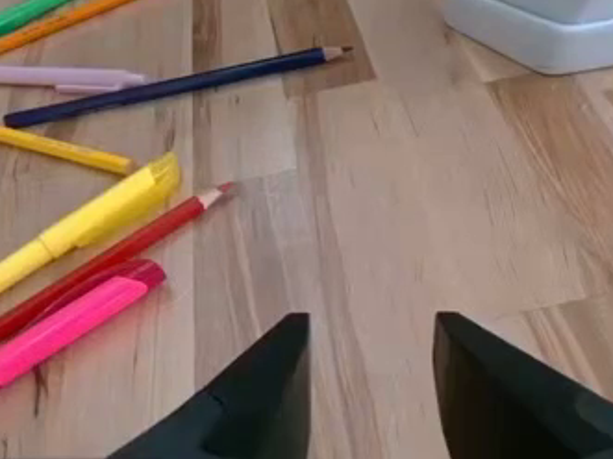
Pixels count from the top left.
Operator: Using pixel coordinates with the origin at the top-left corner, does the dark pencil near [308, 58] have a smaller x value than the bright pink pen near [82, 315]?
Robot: no
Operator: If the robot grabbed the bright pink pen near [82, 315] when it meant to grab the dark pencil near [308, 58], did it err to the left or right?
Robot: left
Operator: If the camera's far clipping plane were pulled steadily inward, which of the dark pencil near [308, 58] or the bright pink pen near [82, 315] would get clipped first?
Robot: the dark pencil
